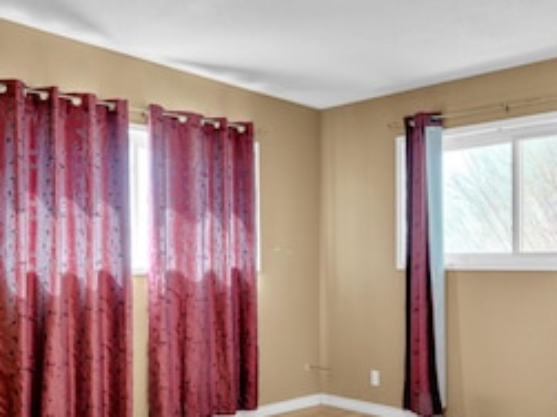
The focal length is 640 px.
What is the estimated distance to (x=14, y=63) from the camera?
13.3ft

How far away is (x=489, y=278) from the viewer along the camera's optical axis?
4308 millimetres

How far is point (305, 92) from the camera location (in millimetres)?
5163

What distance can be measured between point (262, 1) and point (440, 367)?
274 centimetres

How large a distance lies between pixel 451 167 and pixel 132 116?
2243mm

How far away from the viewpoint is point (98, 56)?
437 cm

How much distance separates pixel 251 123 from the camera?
5.05 meters

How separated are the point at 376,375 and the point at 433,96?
2.24m

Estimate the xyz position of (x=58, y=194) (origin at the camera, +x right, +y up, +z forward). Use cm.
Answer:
(-122, 7, 400)

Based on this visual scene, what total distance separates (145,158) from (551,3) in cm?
274

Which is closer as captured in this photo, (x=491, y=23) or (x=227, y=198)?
(x=491, y=23)

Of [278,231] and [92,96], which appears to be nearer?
[92,96]

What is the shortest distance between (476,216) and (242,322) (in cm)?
189

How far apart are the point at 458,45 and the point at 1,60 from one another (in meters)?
2.63

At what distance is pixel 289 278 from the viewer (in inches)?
209

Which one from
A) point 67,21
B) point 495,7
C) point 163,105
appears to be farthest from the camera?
point 163,105

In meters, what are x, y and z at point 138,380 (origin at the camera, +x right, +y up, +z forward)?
(-0.88, -1.14, 4.39)

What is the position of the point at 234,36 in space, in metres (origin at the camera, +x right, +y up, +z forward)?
(-0.23, 1.02, 4.02)

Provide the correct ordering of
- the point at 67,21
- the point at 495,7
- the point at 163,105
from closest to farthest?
the point at 495,7, the point at 67,21, the point at 163,105

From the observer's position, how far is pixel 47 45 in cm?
417

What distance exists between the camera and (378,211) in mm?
5120

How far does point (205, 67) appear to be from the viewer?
4695 mm

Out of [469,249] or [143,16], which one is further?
[469,249]
